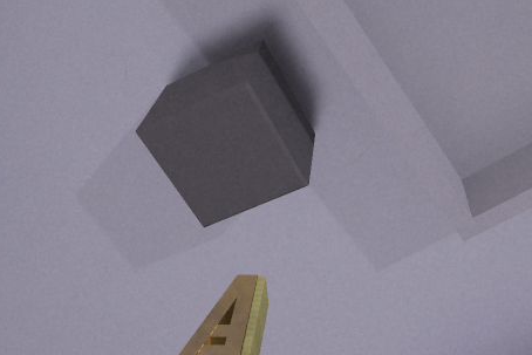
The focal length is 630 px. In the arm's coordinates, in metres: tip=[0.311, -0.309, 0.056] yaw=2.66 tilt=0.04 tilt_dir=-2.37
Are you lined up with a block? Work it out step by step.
Block: at (231, 135)
Spot straight below the gripper: (413, 69)
Gap right in the picture ≈ -0.060 m
Gap up in the picture ≈ -0.006 m
Picture right, in the arm's axes = (cos(yaw), sin(yaw)) = (cos(2.66), sin(2.66)) = (-0.886, 0.463)
Picture up, in the arm's axes = (-sin(yaw), cos(yaw)) = (-0.463, -0.886)
Move = gap right * picture right + gap up * picture up = -0.060 * (-0.886, 0.463) + (-0.006) * (-0.463, -0.886) = (0.056, -0.022) m
Target = tip + move = (0.311, -0.309) + (0.056, -0.022) = (0.367, -0.331) m
Length of the move = sqrt(0.056^2 + (-0.022)^2) = 0.060 m
Lined up (within 0.02 m)? 0.060 >= 0.02, so no
